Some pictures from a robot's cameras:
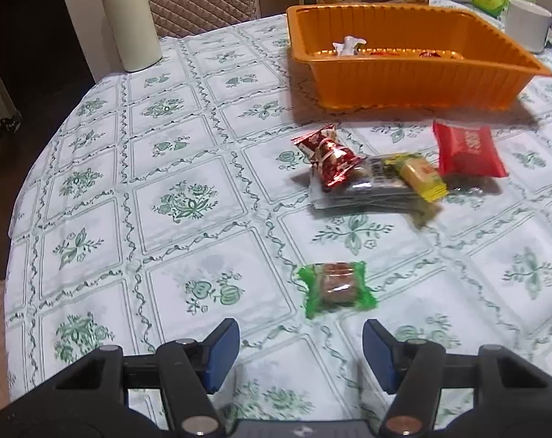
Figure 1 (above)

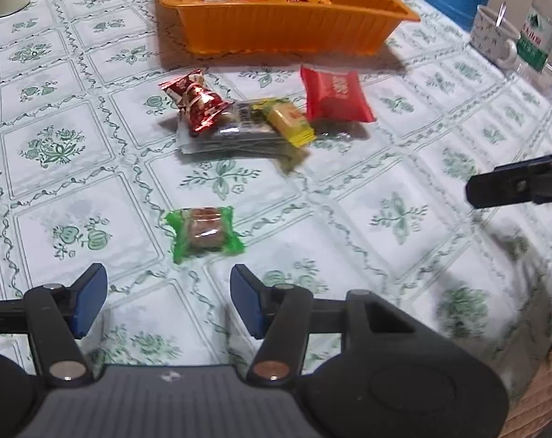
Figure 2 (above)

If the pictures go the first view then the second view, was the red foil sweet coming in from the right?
Yes

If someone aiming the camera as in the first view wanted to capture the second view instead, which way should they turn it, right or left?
Right

